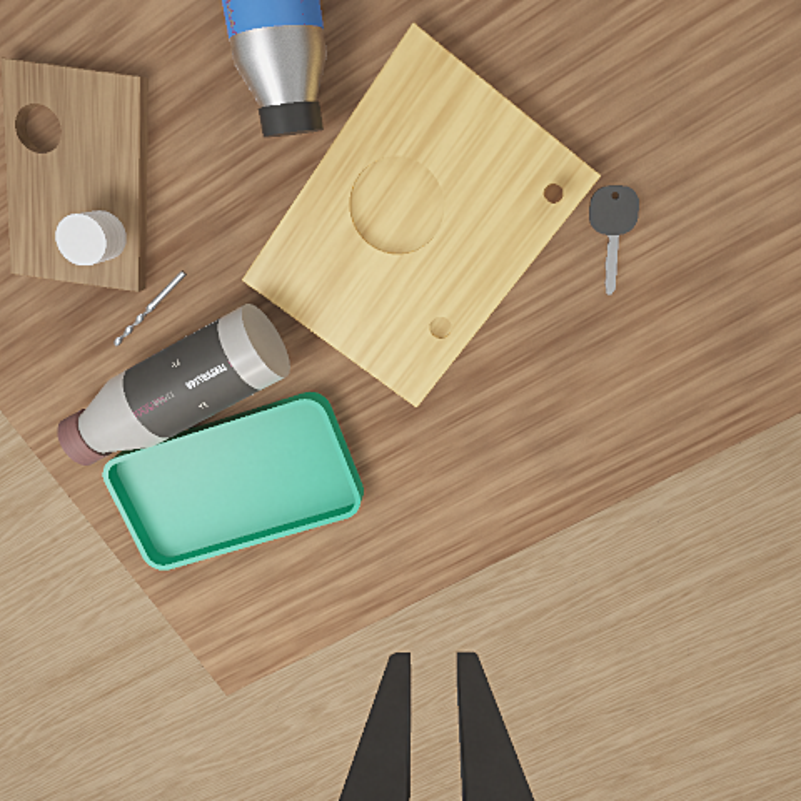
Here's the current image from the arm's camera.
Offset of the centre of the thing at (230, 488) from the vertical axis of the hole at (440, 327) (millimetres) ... 158
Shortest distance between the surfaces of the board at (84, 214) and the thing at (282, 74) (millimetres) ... 55
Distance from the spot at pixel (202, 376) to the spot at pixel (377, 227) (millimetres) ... 121
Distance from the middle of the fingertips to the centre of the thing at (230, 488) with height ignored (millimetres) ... 186
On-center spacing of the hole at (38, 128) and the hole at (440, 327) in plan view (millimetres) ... 234
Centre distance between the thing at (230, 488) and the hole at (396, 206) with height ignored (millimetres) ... 191
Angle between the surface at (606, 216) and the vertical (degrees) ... 90
